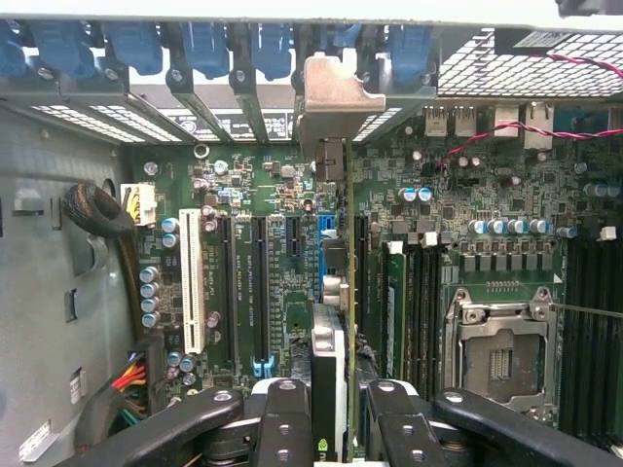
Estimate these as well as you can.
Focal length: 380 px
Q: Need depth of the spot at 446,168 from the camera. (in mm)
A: Maybe 224 millimeters.
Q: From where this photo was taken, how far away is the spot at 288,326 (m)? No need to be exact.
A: About 0.24 meters from the camera.
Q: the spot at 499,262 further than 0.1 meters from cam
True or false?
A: True.
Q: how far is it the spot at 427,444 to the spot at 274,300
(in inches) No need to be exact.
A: 7 inches or so.
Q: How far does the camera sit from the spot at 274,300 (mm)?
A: I'd estimate 242 millimeters.
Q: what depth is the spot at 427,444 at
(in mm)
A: It's about 77 millimeters away.
